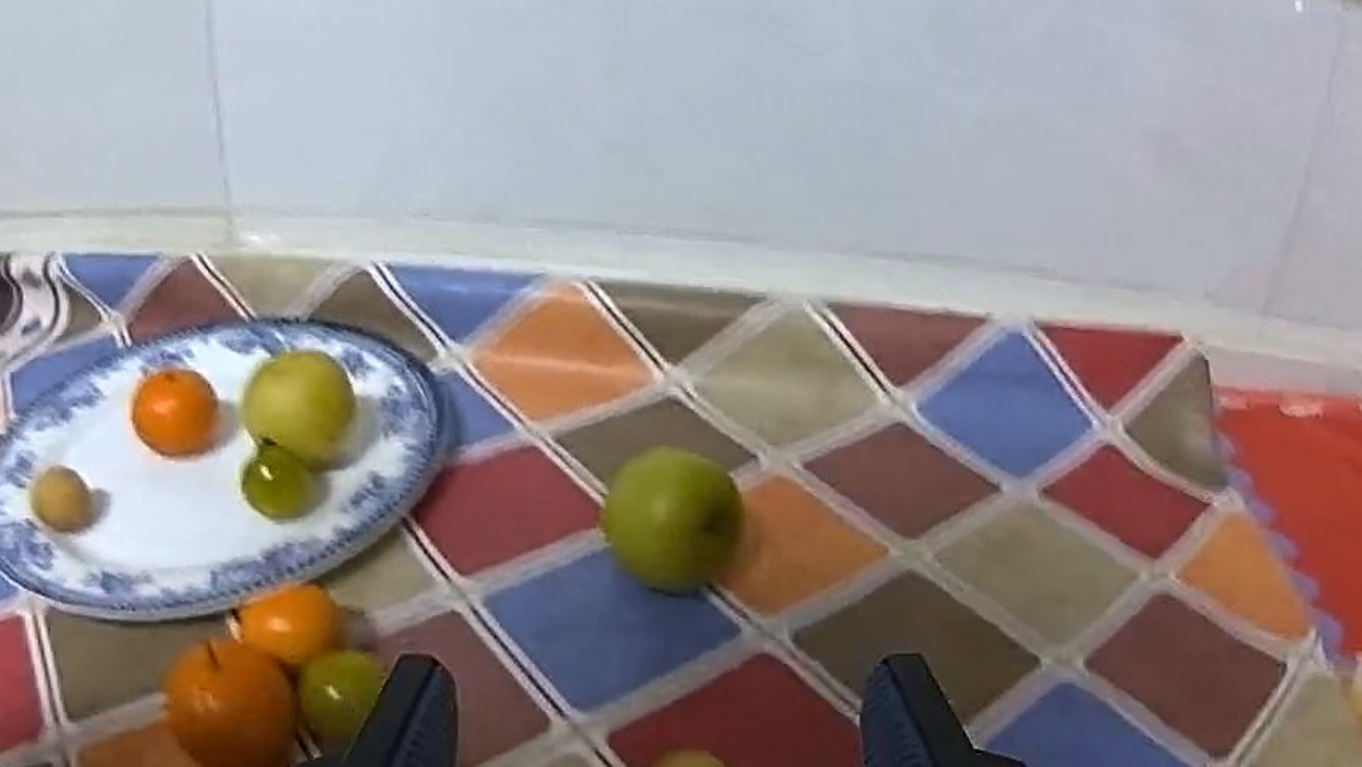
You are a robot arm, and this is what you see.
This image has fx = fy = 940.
A grasp on the green apple at x=674, y=517 requires a jaw opening of about 5cm.
The direct distance between the blue-rimmed plate at x=176, y=544 and the green apple at x=674, y=517 works out to 20cm.
The camera sees the green apple at x=674, y=517 at a depth of 31cm.
